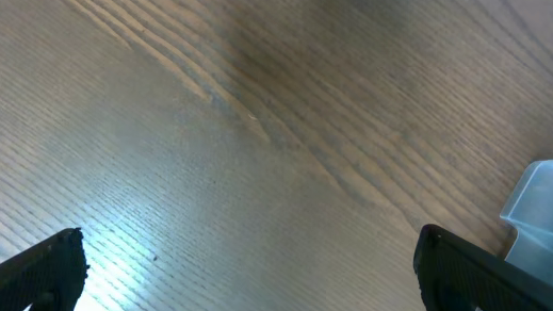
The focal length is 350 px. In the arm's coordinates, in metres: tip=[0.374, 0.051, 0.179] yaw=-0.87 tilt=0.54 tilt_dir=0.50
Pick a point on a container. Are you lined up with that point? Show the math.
Container: at (545, 218)
Spot straight below the gripper: (213, 181)
Error right in the image ≈ 0.291 m
Error up in the image ≈ -0.031 m
Image right, in the arm's axes = (cos(yaw), sin(yaw)) = (cos(-0.87), sin(-0.87)) = (0.645, -0.764)
Image up, in the arm's axes = (-sin(yaw), cos(yaw)) = (0.764, 0.645)
Move = error right * image right + error up * image up = 0.291 * (0.645, -0.764) + (-0.031) * (0.764, 0.645) = (0.164, -0.242) m
Target = tip + move = (0.374, 0.051) + (0.164, -0.242) = (0.538, -0.191) m
Length of the move = sqrt(0.164^2 + (-0.242)^2) = 0.292 m
Lined up (within 0.02 m)? 0.292 >= 0.02, so no
